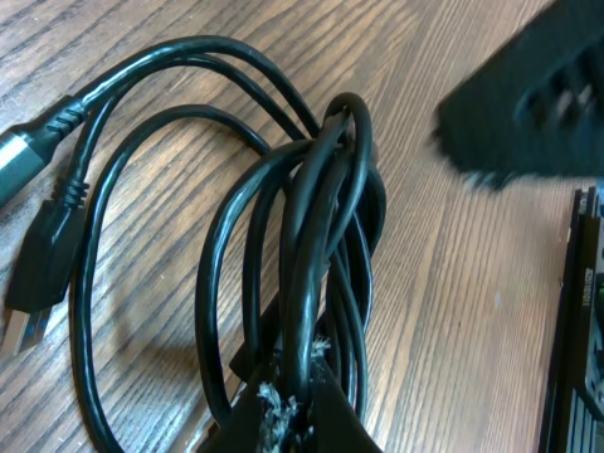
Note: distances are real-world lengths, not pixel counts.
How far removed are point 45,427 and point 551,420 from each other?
0.37 meters

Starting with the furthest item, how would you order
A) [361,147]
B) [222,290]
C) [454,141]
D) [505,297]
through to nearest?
1. [505,297]
2. [222,290]
3. [361,147]
4. [454,141]

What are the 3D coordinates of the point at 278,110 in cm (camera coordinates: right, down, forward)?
(-1.0, -5.1, 18.1)

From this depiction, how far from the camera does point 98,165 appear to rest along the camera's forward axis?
0.14 meters

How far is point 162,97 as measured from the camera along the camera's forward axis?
153 millimetres

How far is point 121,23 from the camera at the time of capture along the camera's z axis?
0.479ft

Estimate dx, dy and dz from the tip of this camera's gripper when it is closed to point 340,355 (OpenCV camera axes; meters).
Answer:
(0.012, 0.002, 0.019)

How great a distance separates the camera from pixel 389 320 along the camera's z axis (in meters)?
0.22

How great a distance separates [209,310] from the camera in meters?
0.11

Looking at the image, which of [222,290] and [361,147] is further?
[222,290]

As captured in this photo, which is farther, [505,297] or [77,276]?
[505,297]

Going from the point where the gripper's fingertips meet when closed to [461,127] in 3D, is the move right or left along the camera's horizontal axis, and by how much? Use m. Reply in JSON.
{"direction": "right", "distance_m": 0.033}

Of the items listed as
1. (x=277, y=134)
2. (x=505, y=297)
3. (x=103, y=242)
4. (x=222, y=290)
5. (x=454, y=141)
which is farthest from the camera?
(x=505, y=297)

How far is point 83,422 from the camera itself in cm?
12.1

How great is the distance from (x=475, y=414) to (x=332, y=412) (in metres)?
0.25

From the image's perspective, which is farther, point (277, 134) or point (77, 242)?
point (277, 134)

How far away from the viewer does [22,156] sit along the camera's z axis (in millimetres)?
109

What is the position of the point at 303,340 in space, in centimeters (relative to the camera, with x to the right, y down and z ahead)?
(0.0, 2.2, 7.8)

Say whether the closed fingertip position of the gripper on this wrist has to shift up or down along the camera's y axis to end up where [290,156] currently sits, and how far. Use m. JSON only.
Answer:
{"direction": "up", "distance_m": 0.053}

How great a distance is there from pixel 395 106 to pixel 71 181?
0.20 m

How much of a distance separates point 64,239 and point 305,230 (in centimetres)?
7.3

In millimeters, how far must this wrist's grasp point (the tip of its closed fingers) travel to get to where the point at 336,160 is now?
52

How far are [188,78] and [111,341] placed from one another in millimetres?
101

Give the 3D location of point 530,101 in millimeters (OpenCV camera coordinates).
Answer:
(43, -24, 76)

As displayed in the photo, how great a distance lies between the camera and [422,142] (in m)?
0.27

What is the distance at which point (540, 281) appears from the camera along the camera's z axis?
14.70 inches
